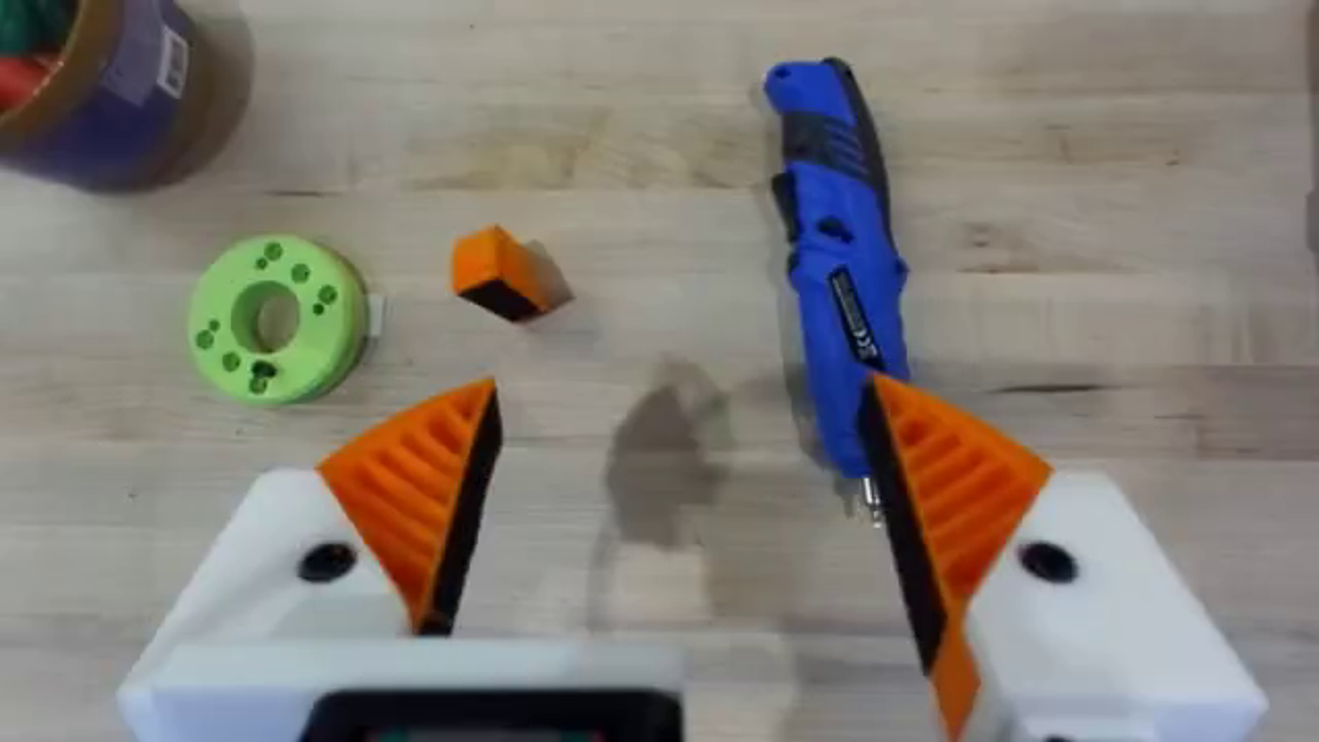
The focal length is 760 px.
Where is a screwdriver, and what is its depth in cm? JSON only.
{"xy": [835, 248], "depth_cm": 35.0}
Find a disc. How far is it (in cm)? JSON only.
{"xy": [273, 318], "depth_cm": 40.4}
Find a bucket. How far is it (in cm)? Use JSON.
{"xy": [112, 85], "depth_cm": 34.7}
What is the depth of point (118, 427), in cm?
40.7
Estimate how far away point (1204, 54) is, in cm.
38.8
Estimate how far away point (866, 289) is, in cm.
34.6
